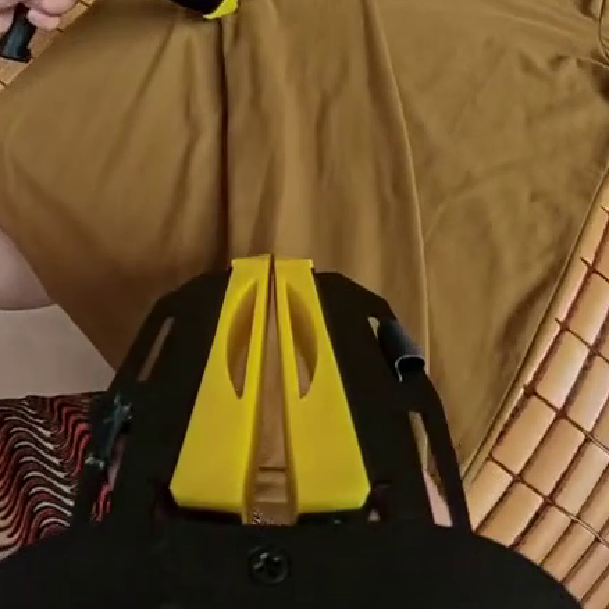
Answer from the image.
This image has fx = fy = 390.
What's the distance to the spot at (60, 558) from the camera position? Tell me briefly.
The distance from the camera to the spot at (60, 558) is 0.044 m.
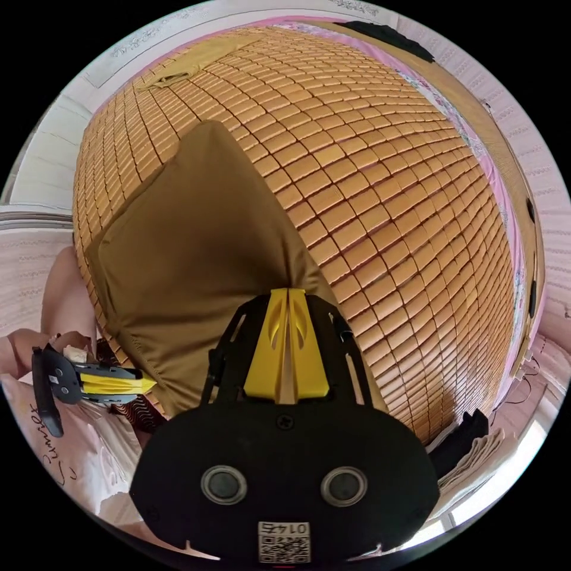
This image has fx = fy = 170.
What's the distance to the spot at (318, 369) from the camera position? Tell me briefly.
The distance from the camera to the spot at (318, 369) is 0.066 m.
